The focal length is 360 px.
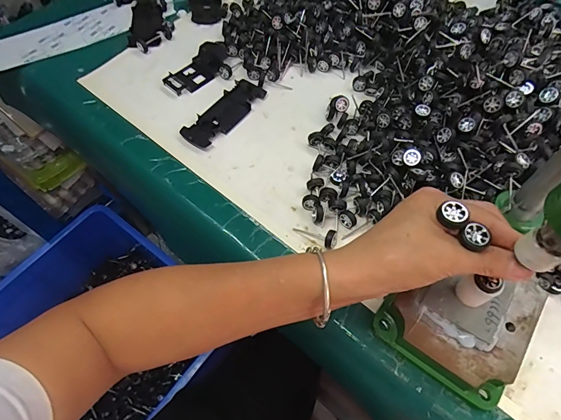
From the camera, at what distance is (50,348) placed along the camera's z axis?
9.80 inches

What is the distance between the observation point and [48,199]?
2.835 ft

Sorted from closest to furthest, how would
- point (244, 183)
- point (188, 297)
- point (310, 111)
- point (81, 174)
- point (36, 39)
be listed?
1. point (188, 297)
2. point (244, 183)
3. point (310, 111)
4. point (36, 39)
5. point (81, 174)

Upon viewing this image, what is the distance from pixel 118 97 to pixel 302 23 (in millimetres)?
277

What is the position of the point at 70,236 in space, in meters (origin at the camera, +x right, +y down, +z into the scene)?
(-0.516, 0.066, 0.892)

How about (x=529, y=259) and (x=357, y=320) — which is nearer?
(x=529, y=259)

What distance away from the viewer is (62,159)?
80.3 centimetres

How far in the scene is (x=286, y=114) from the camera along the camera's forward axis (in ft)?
1.567

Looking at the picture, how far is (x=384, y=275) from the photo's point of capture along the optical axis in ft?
0.809

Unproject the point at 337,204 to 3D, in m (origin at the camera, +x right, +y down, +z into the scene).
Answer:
(0.062, -0.006, 0.391)

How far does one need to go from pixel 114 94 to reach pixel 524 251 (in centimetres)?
48.9

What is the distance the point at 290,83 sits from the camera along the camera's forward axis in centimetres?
51.0

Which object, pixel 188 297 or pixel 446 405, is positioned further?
pixel 446 405

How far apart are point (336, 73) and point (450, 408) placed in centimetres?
42.3

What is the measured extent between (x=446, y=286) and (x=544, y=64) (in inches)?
11.05

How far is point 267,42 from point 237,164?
0.205 m

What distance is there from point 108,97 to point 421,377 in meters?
0.490

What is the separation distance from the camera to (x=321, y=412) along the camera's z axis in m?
1.010

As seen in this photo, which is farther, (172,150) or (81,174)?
(81,174)

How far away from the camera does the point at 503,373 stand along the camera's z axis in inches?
11.63

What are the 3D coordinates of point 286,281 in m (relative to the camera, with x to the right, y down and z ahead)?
(0.004, 0.051, 0.260)

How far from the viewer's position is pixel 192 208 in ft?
1.334

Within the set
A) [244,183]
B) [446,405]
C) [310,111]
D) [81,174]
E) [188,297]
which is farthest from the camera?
[81,174]
